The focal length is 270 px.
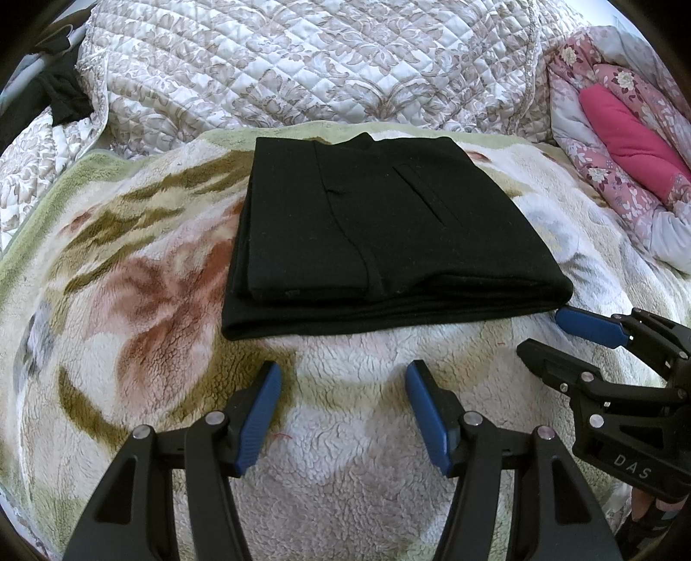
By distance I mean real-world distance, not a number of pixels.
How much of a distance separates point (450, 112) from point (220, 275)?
1.454 ft

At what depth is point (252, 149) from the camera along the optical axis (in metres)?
0.28

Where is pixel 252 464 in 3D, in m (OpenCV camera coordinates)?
(-0.029, 0.054, 0.070)

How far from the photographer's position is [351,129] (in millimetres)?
303

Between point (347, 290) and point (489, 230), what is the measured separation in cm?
10.6

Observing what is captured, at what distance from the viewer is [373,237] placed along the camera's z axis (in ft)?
0.43

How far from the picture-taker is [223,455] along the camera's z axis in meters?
0.06

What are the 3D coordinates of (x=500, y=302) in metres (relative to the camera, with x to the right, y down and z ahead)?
(0.088, 0.003, 0.129)

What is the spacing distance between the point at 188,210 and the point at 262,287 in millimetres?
172

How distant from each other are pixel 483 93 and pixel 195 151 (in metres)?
0.47

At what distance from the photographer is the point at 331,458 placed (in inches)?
3.71

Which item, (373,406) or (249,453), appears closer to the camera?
(249,453)

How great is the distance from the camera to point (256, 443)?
0.251ft

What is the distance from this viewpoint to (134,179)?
0.631ft

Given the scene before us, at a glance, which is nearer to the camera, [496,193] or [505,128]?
[496,193]

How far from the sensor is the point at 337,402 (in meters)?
0.11

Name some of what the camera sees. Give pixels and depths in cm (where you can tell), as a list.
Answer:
- black pants (380, 232): 13.6 cm
- fleece blanket (130, 302): 14.8 cm
- pink floral quilt (626, 143)
- quilted bedspread (302, 65)

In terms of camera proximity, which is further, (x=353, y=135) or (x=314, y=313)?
(x=353, y=135)
